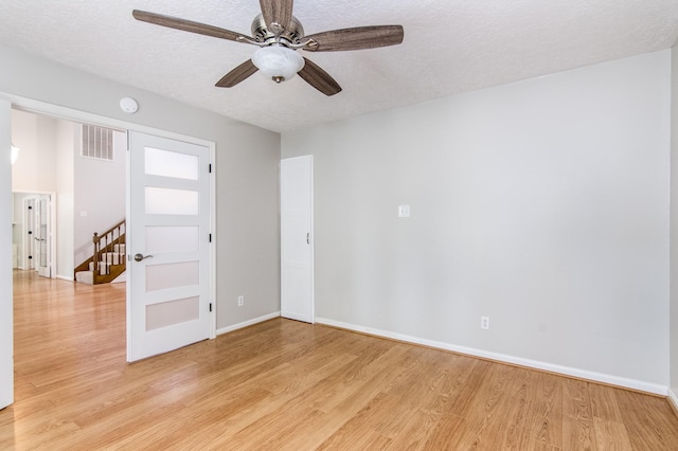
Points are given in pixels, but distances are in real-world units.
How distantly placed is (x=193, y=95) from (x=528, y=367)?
13.2 feet

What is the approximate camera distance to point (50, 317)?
4434mm

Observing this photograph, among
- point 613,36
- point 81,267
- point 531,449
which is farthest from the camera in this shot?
point 81,267

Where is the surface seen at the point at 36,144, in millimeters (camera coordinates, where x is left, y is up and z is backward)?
(6958, 1864, -7457)

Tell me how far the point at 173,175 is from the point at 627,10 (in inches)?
150

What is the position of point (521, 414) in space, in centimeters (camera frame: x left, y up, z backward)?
(-124, -128, -219)

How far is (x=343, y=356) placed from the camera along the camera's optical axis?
3172 millimetres

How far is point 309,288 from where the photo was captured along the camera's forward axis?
4266 mm

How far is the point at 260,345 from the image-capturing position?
3.44 metres

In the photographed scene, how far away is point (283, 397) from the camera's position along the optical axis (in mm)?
2408

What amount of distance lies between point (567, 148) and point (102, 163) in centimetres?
925

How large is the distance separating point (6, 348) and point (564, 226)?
169 inches

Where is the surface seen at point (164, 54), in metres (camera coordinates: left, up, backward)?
(1.31, 1.28, -2.43)

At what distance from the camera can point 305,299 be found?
4305 millimetres

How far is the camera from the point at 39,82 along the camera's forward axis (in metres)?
2.48

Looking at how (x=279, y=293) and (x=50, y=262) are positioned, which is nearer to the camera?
(x=279, y=293)

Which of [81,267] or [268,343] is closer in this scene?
[268,343]

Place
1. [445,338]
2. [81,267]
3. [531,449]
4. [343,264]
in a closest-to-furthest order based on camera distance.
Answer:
[531,449]
[445,338]
[343,264]
[81,267]

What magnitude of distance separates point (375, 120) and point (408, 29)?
1.62m

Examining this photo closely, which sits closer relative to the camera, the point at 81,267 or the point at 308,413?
the point at 308,413

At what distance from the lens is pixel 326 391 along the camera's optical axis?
2.51 m

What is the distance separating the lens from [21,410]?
2225 millimetres

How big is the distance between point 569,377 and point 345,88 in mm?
3159
